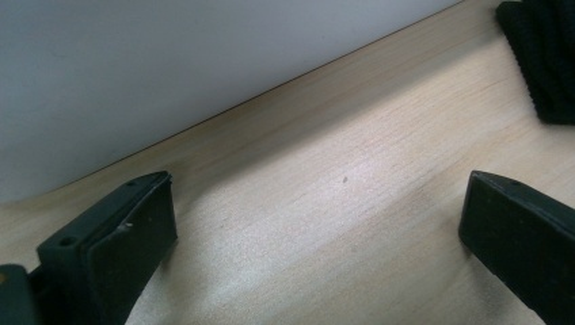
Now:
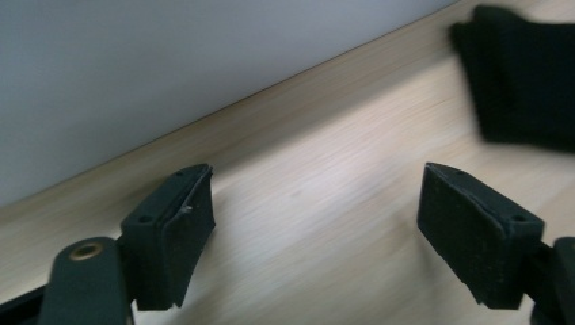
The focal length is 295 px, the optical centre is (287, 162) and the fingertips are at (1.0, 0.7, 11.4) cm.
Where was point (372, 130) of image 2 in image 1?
[420, 115]
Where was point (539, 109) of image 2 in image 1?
out of view
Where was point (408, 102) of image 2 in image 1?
[460, 83]
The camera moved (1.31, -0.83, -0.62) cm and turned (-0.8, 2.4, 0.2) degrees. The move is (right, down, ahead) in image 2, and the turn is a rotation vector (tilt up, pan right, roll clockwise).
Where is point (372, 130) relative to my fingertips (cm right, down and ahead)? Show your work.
In image 1: (420, 115)
Lens distortion: small
With the camera's turn undone = (420, 115) rotated by (0.8, -2.4, -0.2) degrees = (406, 111)
Parallax in x = 406 - 372 = 34 px
Pixels from centre = 406 - 287 = 119 px
Depth = (focal length * move right - pixels from centre * move ahead) / parallax = (295 * 1.31 - 119 * (-0.62)) / 34 = (386.45 - (-73.78)) / 34 = 460.23 / 34 = 13.5 cm
Right of the camera = (x - centre x) * depth / focal length = (372 - 287) * 13.5 / 295 = 3.9 cm
Down from the camera = (y - centre y) * depth / focal length = (130 - 162) * 13.5 / 295 = -1.5 cm
Offset = (right, down, depth) - fingertips = (3.9, -1.5, 13.5) - (1.0, 0.7, 11.4) = (2.9, -2.2, 2.1) cm
If I closed now, would that point be between the fingertips? no
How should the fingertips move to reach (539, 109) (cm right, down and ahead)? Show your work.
In image 1: out of view, so can't triangulate
Estimated depth ≈ 13.1 cm
Right of the camera = (x - centre x) * depth / focal length = (539 - 287) * 13.1 / 295 = 11.2 cm
Down from the camera = (y - centre y) * depth / focal length = (109 - 162) * 13.1 / 295 = -2.4 cm
Offset = (right, down, depth) - fingertips = (11.2, -2.4, 13.1) - (1.0, 0.7, 11.4) = (10.2, -3.1, 1.7) cm
If I closed now, would that point be between the fingertips? no
